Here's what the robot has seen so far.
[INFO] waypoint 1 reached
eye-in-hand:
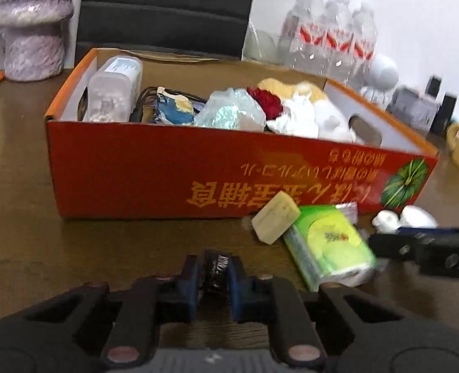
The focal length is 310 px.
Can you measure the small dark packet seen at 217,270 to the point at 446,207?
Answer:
Approx. 33.5 centimetres.
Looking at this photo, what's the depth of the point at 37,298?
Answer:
Approx. 13.3 centimetres.
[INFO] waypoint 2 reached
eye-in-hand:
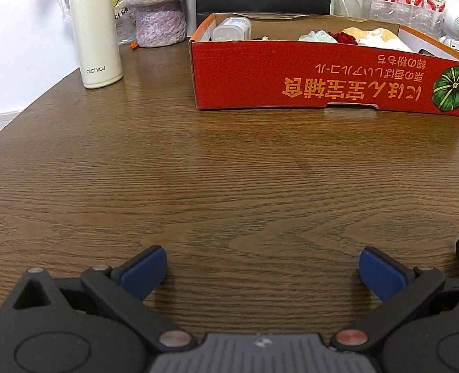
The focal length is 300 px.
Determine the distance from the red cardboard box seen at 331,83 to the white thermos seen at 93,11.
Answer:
Approx. 31.6 centimetres.
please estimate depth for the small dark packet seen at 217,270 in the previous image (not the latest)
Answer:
Approx. 14.4 centimetres.
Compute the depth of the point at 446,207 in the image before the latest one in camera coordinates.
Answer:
Approx. 32.4 centimetres.
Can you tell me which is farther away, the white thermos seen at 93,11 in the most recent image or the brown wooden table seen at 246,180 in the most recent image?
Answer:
The white thermos.
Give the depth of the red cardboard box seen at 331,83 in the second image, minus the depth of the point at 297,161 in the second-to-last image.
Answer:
6.8 centimetres.
